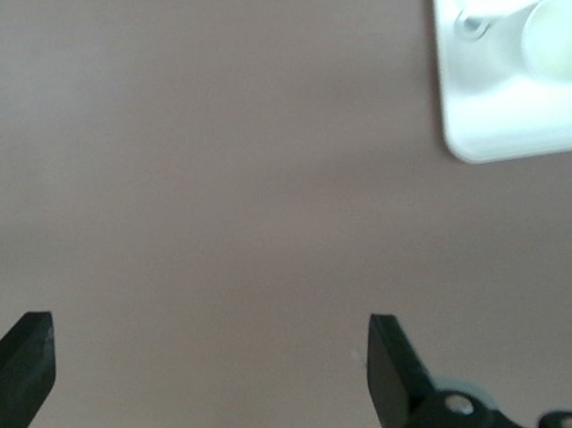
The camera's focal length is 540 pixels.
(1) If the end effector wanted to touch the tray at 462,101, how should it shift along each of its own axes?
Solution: right: 0.222 m; up: 0.070 m; forward: 0.361 m
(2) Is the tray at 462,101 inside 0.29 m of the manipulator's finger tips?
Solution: no
